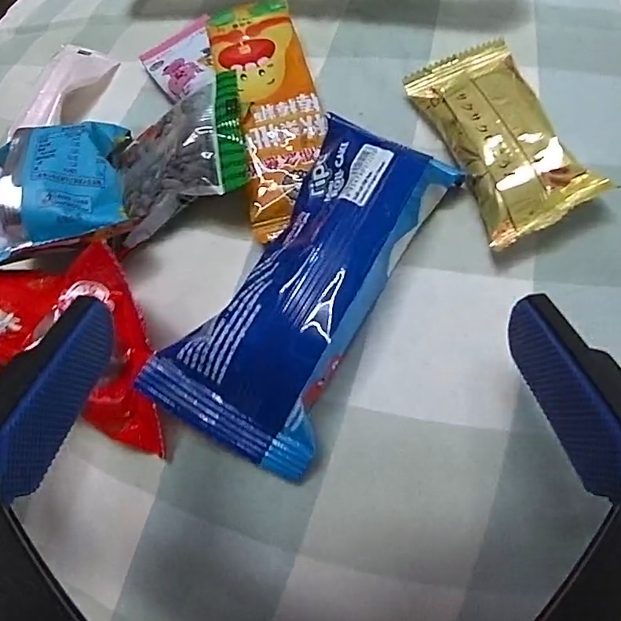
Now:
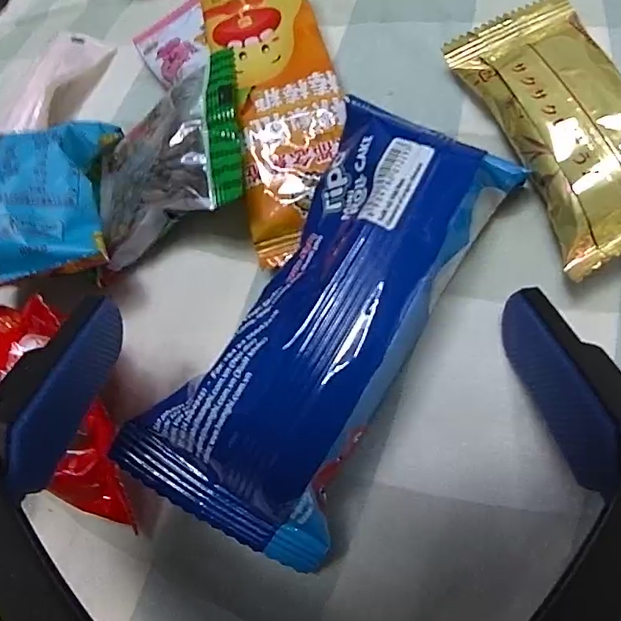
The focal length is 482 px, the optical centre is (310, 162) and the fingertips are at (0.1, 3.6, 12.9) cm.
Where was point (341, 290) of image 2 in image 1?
[321, 255]
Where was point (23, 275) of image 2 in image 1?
[56, 242]
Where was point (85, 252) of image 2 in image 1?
[115, 220]
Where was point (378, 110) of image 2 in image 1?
[351, 124]
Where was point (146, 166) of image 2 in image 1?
[162, 161]
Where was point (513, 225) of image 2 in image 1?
[453, 213]
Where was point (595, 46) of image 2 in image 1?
[523, 82]
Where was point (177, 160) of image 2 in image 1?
[192, 156]
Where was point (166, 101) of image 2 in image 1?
[176, 111]
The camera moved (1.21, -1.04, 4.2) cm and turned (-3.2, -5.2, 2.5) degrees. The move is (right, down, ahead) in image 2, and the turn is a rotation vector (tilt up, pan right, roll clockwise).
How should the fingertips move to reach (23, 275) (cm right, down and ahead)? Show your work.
Match in image 1: (56, 242)
Lens distortion: too large to triangulate
Estimated depth: about 13.5 cm
Right of the camera: about -9.4 cm
Down from the camera: about 3.7 cm
From the fingertips = (right, down, depth) - fingertips = (-9.4, 3.7, 13.5) - (0.1, 3.6, 12.9) = (-9.5, 0.1, 0.6) cm
Would closing now pinch that exact spot? no
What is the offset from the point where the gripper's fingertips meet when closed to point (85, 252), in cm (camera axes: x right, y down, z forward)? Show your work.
Match in image 1: (115, 220)
Lens distortion: large, but it has little effect on this depth
Corrected for the turn = (115, 220) rotated by (3.2, 5.2, -2.5) degrees = (167, 199)
Disparity in x = 167 - 85 = 82 px
Pixels from centre = 167 - 310 = -143 px
Depth = (focal length * move right - pixels from centre * move ahead) / disparity = (482 * 1.21 - (-143) * 4.2) / 82 = (583.22 - (-600.6)) / 82 = 1183.82 / 82 = 14.4 cm
Right of the camera: about -7.4 cm
Down from the camera: about 3.0 cm
From the fingertips = (right, down, depth) - fingertips = (-7.4, 3.0, 14.4) - (0.1, 3.6, 12.9) = (-7.5, -0.6, 1.5) cm
Would closing now pinch that exact spot? no
